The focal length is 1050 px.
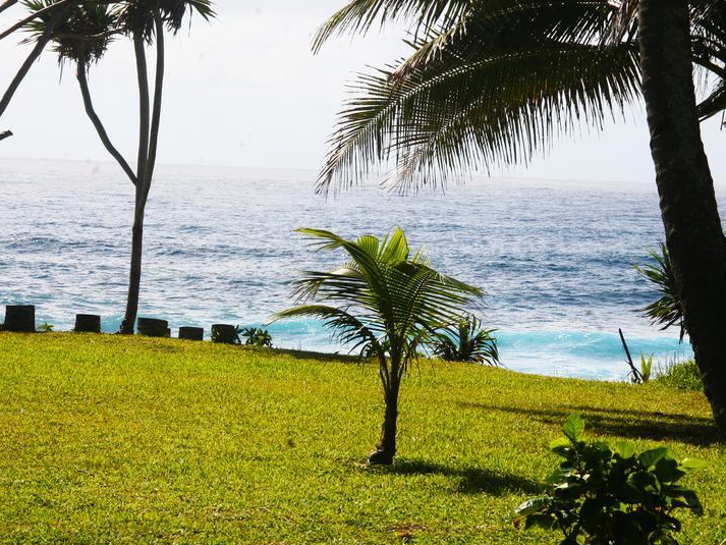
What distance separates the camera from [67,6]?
18169 millimetres

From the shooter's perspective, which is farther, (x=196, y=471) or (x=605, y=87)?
(x=605, y=87)

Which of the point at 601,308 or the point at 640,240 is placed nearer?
the point at 601,308

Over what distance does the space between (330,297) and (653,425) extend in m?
3.98

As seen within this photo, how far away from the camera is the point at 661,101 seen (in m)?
6.04

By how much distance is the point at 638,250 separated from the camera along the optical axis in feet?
202

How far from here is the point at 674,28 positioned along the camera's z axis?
239 inches

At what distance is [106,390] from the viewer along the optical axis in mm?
9935

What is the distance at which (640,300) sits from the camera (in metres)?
43.1

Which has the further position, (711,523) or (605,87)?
(605,87)

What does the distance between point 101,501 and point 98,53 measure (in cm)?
1620

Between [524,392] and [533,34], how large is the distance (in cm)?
407

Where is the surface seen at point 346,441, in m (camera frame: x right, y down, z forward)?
(-0.13, 1.32, 8.20)

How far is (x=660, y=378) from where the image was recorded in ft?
48.5

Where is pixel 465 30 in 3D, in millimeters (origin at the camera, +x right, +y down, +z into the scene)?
(950, -2259, 9962)

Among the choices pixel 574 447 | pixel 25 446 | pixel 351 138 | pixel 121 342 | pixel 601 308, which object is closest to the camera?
pixel 574 447

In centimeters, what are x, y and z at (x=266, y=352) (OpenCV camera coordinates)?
(-134, 112, 1445)

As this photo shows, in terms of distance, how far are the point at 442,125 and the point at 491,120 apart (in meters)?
0.49

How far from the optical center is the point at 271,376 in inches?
471

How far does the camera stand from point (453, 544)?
5.35 meters

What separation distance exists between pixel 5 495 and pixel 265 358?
807 centimetres

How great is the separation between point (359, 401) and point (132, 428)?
289 cm

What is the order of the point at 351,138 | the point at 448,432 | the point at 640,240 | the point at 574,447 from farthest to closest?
the point at 640,240
the point at 351,138
the point at 448,432
the point at 574,447
